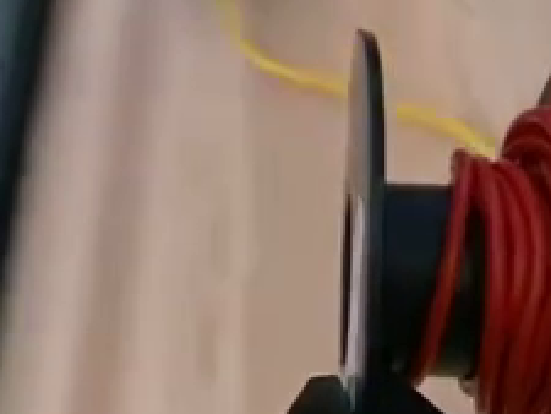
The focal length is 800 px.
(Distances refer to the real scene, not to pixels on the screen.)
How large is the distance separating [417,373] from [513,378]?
0.012m

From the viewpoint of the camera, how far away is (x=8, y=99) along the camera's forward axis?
41.6 centimetres

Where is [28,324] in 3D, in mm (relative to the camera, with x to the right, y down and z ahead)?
(-111, 53, 354)

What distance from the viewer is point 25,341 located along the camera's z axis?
350 millimetres

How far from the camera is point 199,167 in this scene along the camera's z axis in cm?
33.2

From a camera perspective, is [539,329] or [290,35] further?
[290,35]

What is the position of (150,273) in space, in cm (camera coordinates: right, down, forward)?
(-5.1, 2.7, 32.1)

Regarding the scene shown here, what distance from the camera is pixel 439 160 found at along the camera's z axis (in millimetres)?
263

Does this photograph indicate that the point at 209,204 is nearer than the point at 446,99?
No

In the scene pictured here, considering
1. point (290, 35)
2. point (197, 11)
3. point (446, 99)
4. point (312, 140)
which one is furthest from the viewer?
point (197, 11)

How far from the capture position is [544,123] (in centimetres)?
11.5

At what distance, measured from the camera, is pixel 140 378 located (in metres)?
0.298

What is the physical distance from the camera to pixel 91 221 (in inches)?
14.11

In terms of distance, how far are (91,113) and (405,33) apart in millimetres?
172

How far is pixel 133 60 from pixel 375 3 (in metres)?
0.136

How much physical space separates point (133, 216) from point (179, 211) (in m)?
0.028

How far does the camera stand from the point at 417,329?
0.105m

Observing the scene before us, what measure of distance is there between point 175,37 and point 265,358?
180 mm

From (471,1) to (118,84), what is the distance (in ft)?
0.599

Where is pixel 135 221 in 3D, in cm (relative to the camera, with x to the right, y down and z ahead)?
(-6.0, 0.7, 34.1)

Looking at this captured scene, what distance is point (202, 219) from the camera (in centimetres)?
31.8

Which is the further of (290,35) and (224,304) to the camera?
(290,35)

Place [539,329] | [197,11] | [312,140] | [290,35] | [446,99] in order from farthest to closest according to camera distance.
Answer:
[197,11] > [290,35] > [312,140] > [446,99] > [539,329]
